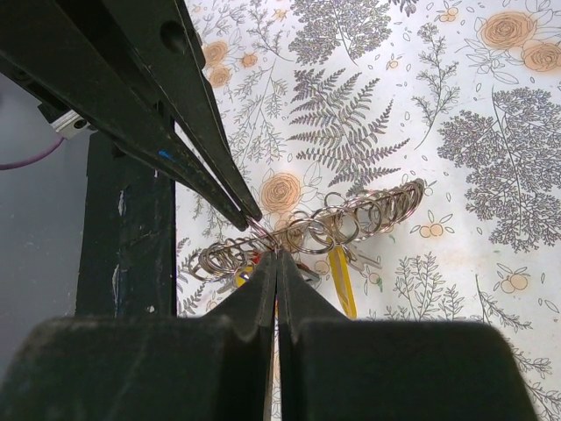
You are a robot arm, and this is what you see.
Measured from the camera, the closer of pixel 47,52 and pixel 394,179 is pixel 47,52.
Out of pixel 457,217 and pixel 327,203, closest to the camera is pixel 457,217.
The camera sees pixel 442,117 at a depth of 28.3 cm.
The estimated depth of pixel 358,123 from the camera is 31.0 cm.
